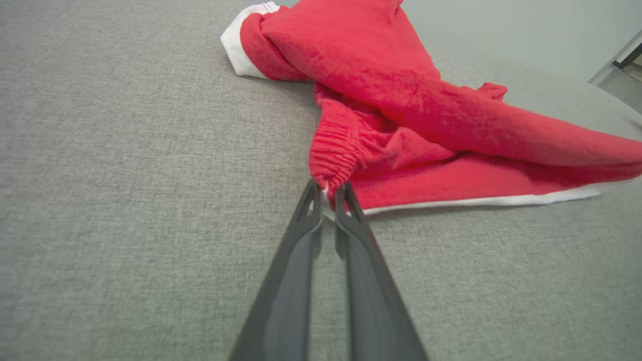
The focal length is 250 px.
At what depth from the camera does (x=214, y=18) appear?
23.8cm

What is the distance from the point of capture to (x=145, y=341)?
0.083 m

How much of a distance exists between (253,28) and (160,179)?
11.3 cm

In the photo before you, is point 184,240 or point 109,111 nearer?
point 184,240

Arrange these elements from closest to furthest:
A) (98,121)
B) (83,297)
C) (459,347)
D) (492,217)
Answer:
(83,297)
(459,347)
(98,121)
(492,217)

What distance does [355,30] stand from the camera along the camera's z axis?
152mm

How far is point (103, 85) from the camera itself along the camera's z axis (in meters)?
0.147

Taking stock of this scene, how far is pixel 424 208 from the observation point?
5.60 inches

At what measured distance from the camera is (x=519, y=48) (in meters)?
0.713

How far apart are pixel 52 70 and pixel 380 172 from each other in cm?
21.7

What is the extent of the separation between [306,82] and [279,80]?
22 mm

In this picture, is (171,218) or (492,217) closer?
(171,218)

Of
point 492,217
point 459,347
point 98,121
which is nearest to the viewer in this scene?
point 459,347

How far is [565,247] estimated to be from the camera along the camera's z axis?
15.0 cm

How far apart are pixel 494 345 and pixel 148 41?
29.5 centimetres

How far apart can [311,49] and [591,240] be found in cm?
22.6

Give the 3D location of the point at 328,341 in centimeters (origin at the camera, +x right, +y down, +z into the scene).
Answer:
(0.3, 6.9, 9.6)

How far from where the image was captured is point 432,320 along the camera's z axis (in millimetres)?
109

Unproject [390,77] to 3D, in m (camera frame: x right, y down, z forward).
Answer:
(0.039, -0.052, 0.139)

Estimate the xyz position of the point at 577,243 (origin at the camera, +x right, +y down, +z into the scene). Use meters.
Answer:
(0.168, 0.049, 0.154)

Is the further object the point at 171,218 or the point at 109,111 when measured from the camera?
the point at 109,111

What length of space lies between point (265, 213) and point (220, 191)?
0.025 m

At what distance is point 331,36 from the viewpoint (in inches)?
5.77
